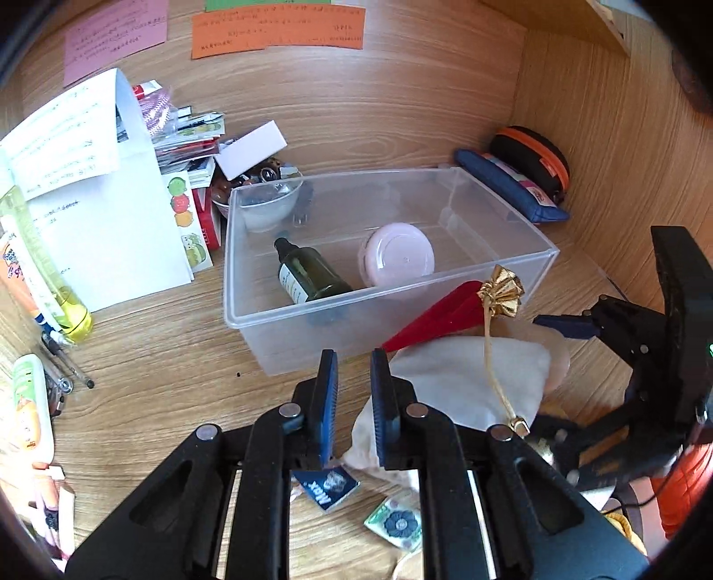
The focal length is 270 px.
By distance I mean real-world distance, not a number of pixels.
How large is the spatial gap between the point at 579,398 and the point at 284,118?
1.444 feet

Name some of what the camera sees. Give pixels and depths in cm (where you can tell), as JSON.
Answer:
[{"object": "small clear bowl", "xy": [268, 208]}, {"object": "clear plastic bin", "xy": [460, 274]}, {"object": "dark green dropper bottle", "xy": [312, 277], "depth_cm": 19.8}, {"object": "pink round jar", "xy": [399, 259], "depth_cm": 19.8}, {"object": "bare desk", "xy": [156, 357], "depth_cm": 17.9}, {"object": "white drawstring pouch", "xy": [464, 393], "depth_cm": 11.9}]

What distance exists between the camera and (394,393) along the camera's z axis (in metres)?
0.087

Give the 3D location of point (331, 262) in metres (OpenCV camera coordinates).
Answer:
(-0.025, -0.026, 0.270)

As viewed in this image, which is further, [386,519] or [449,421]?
[386,519]

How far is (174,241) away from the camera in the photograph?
0.686 feet

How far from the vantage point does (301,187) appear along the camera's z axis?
0.817ft

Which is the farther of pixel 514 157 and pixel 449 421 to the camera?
pixel 514 157

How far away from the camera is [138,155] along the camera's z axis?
5.51 inches

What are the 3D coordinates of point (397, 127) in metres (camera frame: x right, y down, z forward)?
(0.060, -0.238, 0.352)

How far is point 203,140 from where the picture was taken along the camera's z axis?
17.6 cm

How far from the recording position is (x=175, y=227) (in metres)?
0.203

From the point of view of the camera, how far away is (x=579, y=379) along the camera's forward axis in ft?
0.609

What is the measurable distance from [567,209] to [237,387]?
52.0 cm

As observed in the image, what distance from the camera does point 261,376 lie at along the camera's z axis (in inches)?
7.18

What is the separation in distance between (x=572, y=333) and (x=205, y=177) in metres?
0.332

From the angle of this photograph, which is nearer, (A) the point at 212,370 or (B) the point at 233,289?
(B) the point at 233,289

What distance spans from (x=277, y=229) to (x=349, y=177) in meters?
0.092
